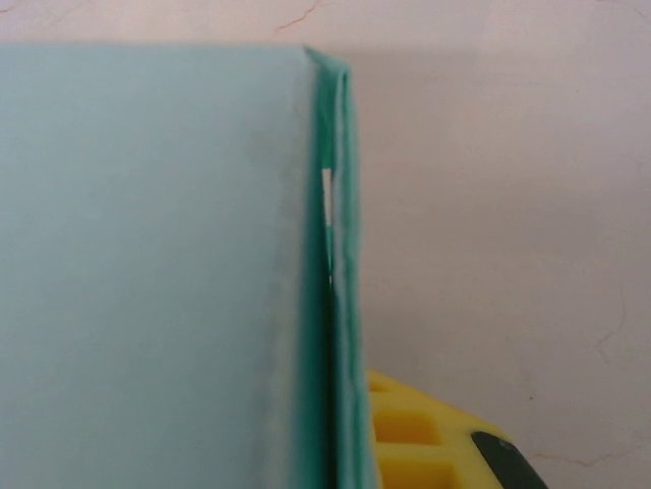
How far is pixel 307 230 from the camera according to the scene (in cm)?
13.3

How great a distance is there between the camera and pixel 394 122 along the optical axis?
0.144 metres

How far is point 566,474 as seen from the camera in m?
0.112

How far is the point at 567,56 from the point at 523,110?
0.087 ft

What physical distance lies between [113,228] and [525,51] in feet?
0.523

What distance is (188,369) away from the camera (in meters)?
0.114

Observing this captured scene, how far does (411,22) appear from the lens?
153mm

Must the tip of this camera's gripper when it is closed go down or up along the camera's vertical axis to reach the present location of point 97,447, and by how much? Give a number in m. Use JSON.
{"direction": "down", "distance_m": 0.023}

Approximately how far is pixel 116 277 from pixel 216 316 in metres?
0.037

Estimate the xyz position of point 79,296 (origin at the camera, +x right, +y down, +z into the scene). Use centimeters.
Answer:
(-7.8, 1.7, 12.7)

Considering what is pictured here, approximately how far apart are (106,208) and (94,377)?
57 millimetres

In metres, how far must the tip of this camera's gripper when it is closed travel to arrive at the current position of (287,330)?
0.030

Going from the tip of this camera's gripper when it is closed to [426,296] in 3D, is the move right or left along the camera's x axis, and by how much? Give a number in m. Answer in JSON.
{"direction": "right", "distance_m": 0.032}

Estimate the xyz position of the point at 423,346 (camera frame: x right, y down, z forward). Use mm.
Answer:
(31, 32, 125)

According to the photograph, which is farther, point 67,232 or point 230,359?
point 67,232

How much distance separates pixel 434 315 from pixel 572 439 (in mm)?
51

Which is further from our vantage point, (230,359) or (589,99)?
(589,99)

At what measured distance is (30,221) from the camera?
14.1cm

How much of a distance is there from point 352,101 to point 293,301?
0.077 metres

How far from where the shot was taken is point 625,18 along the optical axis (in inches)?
5.58

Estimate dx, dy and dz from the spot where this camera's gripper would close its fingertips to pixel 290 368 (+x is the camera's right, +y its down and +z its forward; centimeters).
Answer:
(-1.1, 0.3, 2.4)

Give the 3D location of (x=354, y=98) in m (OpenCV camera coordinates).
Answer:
(0.012, -0.054, 0.148)

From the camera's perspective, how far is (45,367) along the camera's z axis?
0.392 ft

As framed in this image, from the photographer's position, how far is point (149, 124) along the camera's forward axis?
150mm
